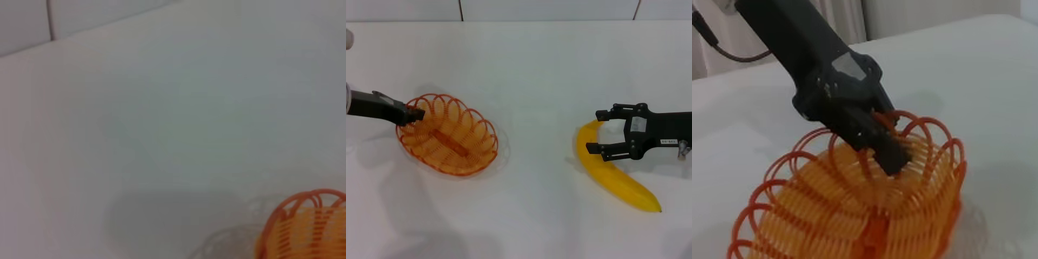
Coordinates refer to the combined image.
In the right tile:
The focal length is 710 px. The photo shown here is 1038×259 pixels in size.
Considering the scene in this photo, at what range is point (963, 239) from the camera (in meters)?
0.45

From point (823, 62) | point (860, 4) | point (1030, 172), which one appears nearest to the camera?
point (823, 62)

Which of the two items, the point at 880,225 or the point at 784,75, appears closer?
the point at 880,225

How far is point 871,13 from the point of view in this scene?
237.3 cm

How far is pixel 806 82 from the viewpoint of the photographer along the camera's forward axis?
0.44 metres

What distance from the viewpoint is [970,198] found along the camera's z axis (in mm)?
498

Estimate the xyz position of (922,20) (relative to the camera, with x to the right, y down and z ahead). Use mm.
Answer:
(155, -294, 1950)

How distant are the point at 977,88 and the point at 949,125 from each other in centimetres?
8.3

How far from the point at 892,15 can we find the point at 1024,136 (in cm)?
164.0

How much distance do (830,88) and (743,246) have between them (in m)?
0.13

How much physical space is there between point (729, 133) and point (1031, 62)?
31.1 cm

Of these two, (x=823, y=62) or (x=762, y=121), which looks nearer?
(x=823, y=62)

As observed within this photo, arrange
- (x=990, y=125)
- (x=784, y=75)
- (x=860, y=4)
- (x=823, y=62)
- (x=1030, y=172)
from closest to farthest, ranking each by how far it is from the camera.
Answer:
(x=823, y=62) < (x=1030, y=172) < (x=990, y=125) < (x=784, y=75) < (x=860, y=4)

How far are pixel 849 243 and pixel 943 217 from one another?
0.06 metres

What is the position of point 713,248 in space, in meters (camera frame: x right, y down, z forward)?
(-0.101, 0.080, 0.484)

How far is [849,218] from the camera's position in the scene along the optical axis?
45.5cm

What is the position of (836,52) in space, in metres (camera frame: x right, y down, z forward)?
(-0.017, -0.047, 0.442)

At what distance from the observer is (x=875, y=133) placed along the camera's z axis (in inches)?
17.20

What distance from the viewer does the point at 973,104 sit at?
2.138 feet

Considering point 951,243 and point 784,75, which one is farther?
point 784,75

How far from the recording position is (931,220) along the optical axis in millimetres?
421

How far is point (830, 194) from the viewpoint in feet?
1.54

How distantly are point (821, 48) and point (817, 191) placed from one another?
95mm
